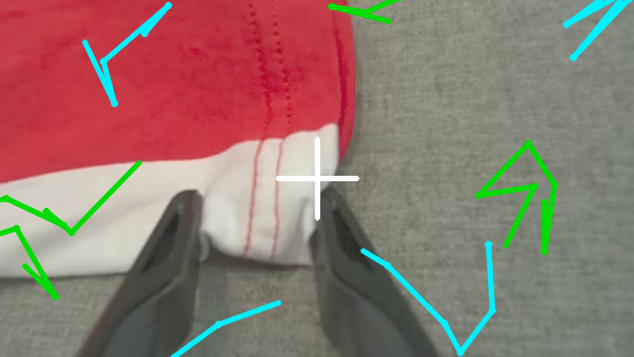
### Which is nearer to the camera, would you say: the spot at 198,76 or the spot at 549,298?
the spot at 549,298

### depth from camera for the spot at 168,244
92 millimeters

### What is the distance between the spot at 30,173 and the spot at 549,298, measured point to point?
119 millimeters

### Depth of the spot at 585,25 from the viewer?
128 millimeters

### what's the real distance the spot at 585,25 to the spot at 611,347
78 millimeters

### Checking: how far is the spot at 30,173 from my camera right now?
119 millimeters

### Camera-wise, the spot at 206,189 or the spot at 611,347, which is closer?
the spot at 611,347

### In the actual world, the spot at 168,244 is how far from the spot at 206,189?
22 millimeters

